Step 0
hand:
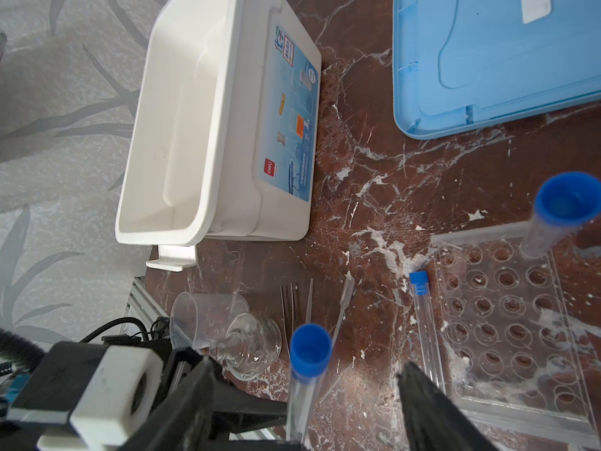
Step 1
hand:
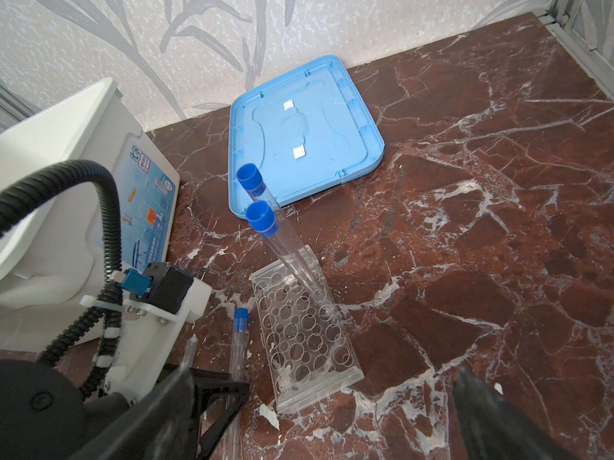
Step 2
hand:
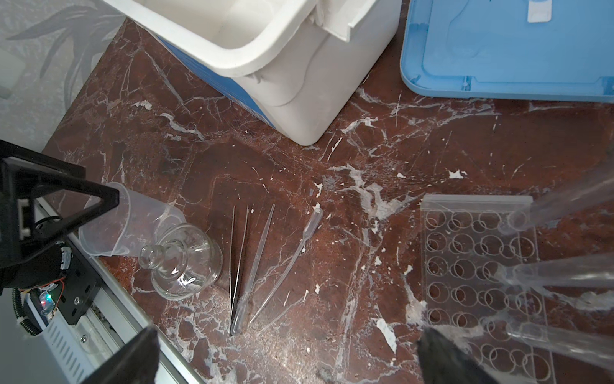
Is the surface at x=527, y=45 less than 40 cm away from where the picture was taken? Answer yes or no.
Yes
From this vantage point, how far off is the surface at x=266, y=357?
About 27.1 cm from the camera.
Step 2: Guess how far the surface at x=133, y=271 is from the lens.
The surface at x=133, y=271 sits about 34.9 cm away.
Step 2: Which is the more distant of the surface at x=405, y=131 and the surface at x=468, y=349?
The more distant is the surface at x=405, y=131.
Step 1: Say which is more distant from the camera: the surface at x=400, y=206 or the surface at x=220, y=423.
I'd go with the surface at x=400, y=206.
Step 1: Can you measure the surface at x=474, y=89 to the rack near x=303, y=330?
My estimate is 40.3 cm.
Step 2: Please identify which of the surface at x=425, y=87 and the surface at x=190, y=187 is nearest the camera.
The surface at x=425, y=87 is closest.
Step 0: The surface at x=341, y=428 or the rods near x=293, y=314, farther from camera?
The rods near x=293, y=314, I'd say.
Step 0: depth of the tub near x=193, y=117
Its depth is about 43.9 cm.
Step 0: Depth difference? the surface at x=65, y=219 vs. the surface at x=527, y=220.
Depth difference is 39.9 cm.
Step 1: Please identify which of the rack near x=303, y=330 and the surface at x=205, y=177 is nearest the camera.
Looks like the rack near x=303, y=330.
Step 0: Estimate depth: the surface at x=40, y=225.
It's roughly 58.1 cm from the lens.
